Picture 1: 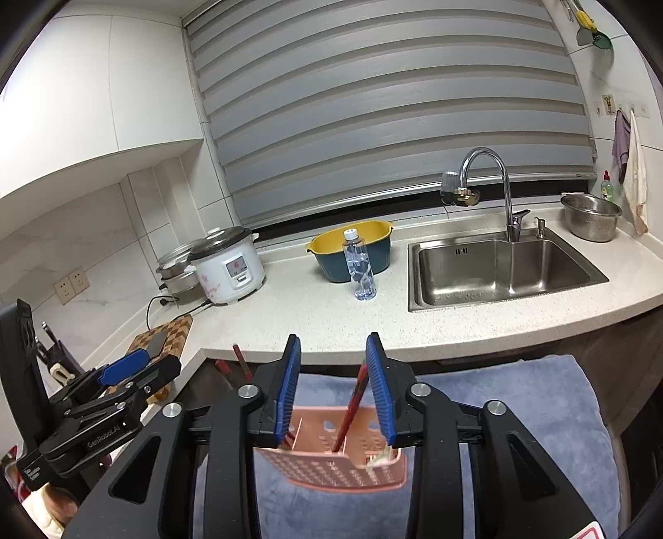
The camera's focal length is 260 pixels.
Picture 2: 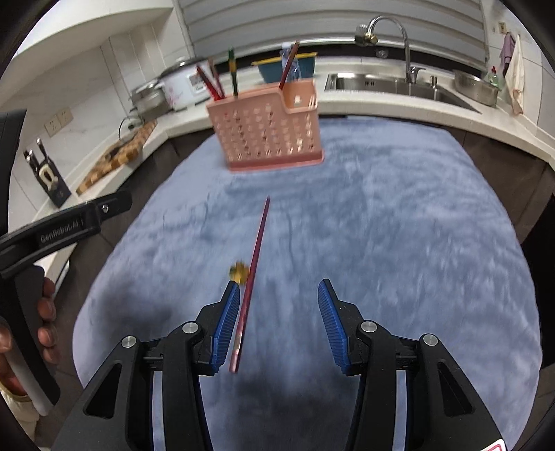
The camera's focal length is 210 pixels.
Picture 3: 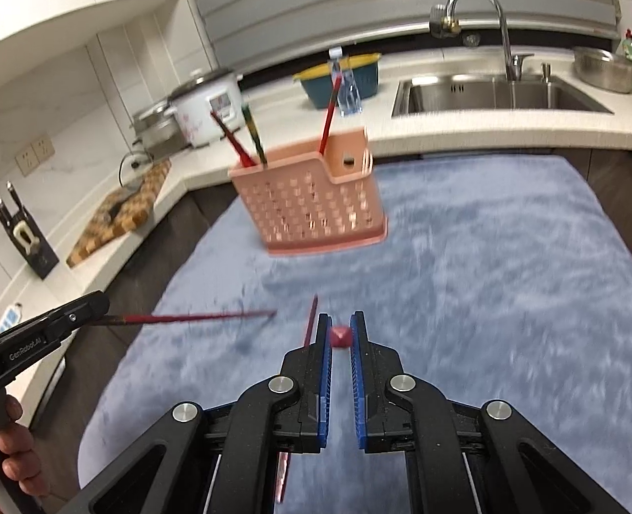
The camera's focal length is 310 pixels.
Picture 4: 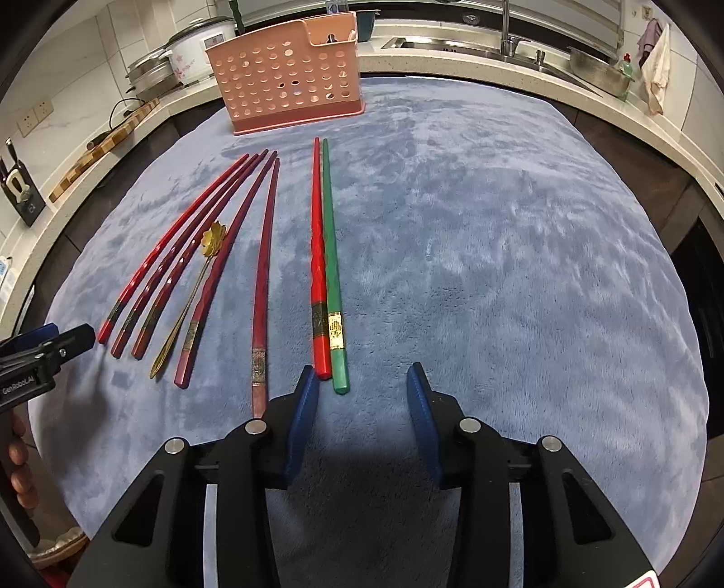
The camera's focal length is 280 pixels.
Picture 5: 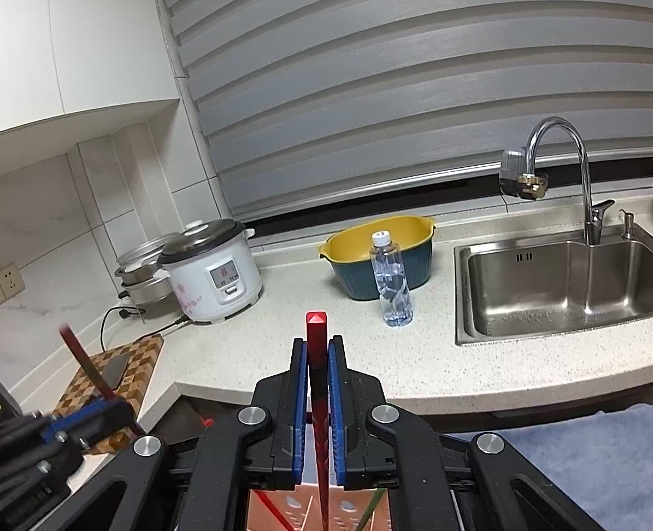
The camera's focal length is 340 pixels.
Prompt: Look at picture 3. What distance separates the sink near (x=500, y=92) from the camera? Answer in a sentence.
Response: It's roughly 30.6 in from the lens.

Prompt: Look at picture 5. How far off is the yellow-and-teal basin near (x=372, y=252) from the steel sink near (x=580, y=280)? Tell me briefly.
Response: About 24.2 in apart.

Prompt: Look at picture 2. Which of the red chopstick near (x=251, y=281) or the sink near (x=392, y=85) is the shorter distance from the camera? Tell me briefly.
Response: Looks like the red chopstick.

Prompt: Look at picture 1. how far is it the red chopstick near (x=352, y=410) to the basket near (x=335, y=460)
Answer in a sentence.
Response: I get 2.4 in.

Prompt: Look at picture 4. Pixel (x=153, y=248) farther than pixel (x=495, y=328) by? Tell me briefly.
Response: Looks like 2.5 in.

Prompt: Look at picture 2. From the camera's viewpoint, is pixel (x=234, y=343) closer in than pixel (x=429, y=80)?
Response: yes

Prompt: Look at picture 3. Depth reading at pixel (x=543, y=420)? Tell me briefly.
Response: 6.9 in or so.

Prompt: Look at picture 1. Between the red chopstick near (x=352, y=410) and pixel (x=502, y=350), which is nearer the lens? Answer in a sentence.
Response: That would be the red chopstick near (x=352, y=410).

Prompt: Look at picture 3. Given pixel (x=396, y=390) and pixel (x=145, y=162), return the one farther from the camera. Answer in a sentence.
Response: My answer is pixel (x=145, y=162).

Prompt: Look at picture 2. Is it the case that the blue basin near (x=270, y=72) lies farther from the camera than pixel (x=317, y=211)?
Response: yes

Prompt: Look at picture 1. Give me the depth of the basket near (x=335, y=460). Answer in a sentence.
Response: It's roughly 8.6 in from the lens.

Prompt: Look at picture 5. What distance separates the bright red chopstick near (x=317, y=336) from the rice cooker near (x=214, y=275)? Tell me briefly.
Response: Somewhere around 28.9 in.

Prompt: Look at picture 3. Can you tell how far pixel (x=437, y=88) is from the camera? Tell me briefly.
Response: Roughly 33.8 in.

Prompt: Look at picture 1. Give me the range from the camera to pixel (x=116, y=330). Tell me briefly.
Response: Depth: 31.7 in.

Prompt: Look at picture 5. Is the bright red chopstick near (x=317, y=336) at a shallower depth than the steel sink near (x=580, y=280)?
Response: yes

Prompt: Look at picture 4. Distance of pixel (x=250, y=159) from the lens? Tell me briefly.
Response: Around 9.7 in.

